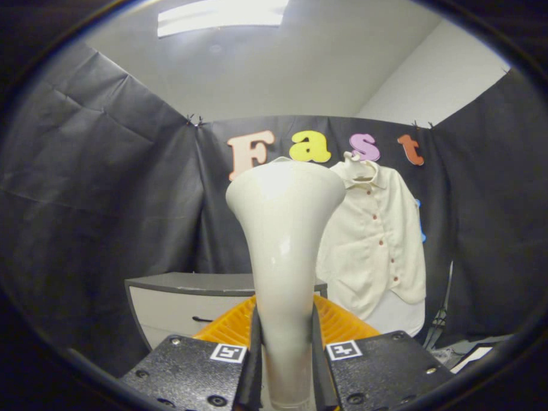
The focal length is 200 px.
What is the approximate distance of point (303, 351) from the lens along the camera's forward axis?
0.090m

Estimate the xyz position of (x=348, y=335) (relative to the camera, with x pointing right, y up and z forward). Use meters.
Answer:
(0.036, -0.075, 0.073)

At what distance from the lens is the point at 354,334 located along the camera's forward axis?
2.86 inches

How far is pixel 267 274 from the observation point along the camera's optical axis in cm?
10.4

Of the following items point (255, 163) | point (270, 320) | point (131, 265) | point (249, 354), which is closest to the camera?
point (249, 354)

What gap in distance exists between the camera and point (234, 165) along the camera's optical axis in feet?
2.979

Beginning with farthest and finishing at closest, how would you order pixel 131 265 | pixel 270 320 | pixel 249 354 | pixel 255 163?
pixel 255 163
pixel 131 265
pixel 270 320
pixel 249 354

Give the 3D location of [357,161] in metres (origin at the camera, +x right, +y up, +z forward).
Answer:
(0.319, 0.197, 0.698)

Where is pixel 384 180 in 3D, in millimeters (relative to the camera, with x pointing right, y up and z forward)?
(416, 113, 660)

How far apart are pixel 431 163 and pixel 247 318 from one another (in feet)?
5.106

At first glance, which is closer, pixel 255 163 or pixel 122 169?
pixel 122 169

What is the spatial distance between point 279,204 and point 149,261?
68.2 cm

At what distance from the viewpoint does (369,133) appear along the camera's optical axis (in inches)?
45.82

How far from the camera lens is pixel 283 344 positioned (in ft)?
0.294

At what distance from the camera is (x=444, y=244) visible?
32.31 inches

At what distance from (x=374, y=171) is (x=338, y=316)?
0.719 metres

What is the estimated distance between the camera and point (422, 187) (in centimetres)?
103.1

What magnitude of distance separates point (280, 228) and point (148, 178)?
0.780 metres

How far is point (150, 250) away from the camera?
596 mm

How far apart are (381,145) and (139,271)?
59.80 inches

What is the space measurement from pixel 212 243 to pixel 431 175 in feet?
4.684

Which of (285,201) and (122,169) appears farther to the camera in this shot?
(122,169)

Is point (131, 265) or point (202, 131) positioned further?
point (202, 131)
